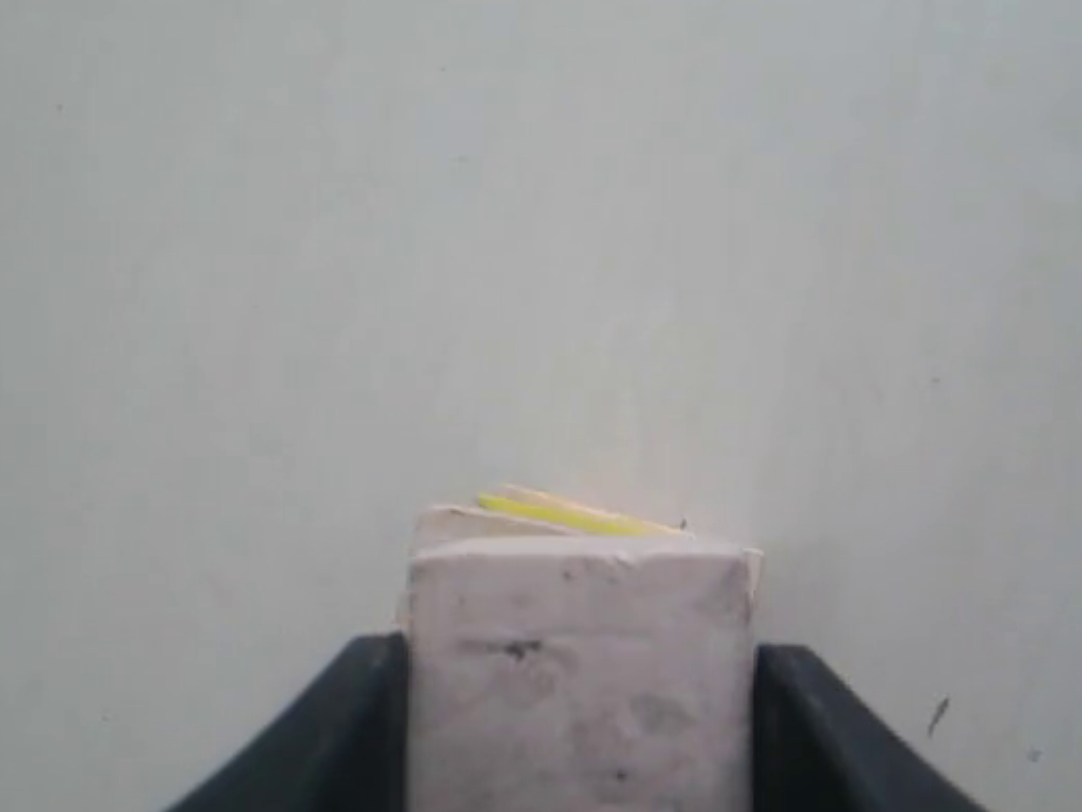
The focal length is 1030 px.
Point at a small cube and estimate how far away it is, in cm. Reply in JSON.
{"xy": [580, 708], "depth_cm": 9.8}
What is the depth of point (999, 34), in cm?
37.7
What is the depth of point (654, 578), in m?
0.116
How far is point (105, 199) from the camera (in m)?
0.416
